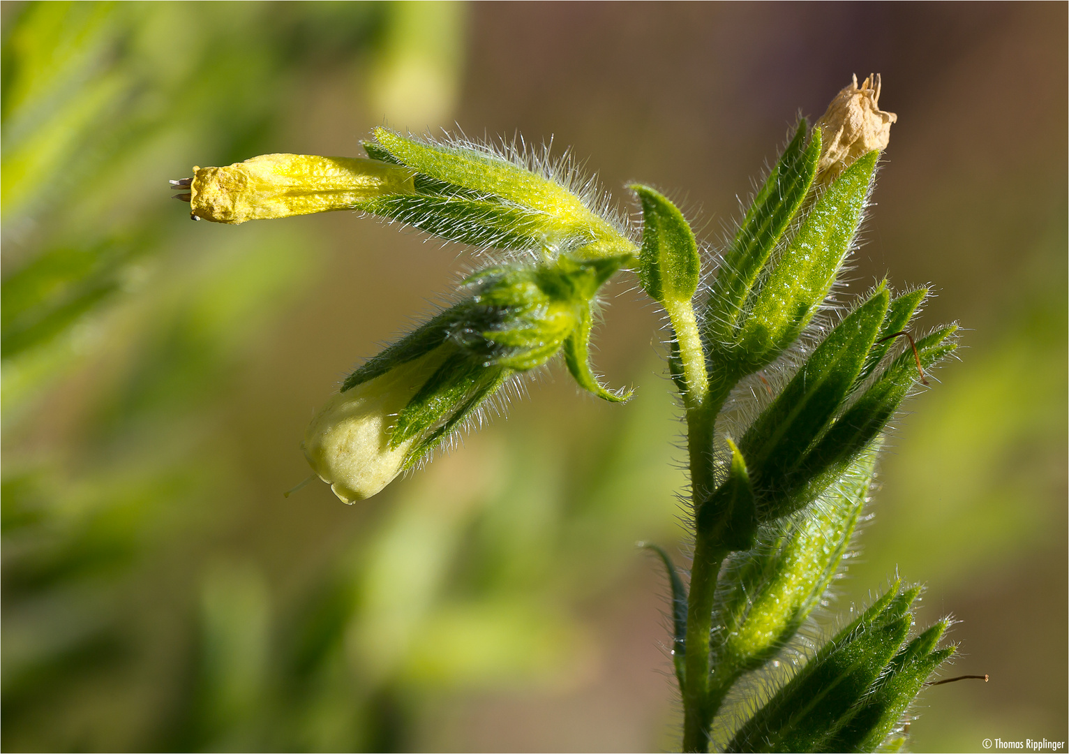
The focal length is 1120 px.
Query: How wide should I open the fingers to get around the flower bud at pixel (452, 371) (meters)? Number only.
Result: 0.004
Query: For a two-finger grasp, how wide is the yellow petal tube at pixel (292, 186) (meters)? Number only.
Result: 0.003
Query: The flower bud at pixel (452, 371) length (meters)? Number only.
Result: 0.016
